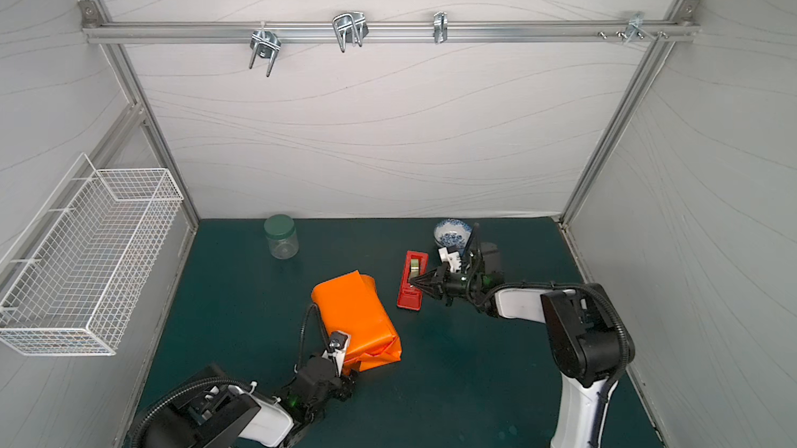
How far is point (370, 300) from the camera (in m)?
0.966
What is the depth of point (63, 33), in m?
0.744
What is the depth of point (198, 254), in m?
1.181
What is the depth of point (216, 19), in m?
0.829
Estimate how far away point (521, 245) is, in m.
1.192
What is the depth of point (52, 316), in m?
0.650
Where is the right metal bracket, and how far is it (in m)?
(635, 27), 0.786 m
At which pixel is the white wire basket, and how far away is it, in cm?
(83, 277), 70.5 cm
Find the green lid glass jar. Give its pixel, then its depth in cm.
(280, 229), 107.7 cm
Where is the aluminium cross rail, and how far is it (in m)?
(92, 31), 0.787 m
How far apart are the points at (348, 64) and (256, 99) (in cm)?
24.9
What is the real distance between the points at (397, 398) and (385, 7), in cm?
84.3
